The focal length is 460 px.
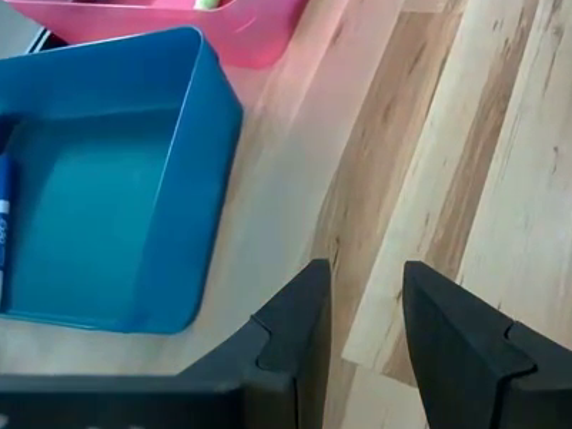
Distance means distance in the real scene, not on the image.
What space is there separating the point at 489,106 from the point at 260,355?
0.245m

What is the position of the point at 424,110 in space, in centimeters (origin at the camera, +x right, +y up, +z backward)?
(8.5, 6.4, -27.5)

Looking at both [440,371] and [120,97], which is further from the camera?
[120,97]

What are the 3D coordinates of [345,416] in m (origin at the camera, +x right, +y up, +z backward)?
(0.030, -0.100, -0.228)

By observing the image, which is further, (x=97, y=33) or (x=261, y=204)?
(x=97, y=33)

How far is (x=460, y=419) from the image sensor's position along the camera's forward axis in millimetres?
71

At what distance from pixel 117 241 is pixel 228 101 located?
125 mm

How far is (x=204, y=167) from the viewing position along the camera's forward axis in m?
0.285

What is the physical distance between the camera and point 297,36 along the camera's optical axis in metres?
0.343

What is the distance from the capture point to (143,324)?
24.9 cm

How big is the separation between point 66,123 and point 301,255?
0.258 metres

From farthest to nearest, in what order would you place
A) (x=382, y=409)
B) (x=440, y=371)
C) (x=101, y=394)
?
(x=382, y=409) > (x=440, y=371) > (x=101, y=394)

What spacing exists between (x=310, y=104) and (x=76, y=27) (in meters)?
0.216

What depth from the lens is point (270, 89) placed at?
33.3 centimetres

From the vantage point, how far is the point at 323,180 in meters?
0.285

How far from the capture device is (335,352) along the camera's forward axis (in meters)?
0.242

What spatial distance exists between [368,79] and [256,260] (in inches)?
5.48

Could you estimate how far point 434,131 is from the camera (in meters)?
0.267

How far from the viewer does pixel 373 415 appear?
22.2cm

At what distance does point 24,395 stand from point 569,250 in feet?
0.776

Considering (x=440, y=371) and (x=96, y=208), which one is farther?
(x=96, y=208)

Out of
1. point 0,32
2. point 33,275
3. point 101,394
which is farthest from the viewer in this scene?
point 0,32

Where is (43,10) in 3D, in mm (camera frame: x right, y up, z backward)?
(-193, 164, -385)
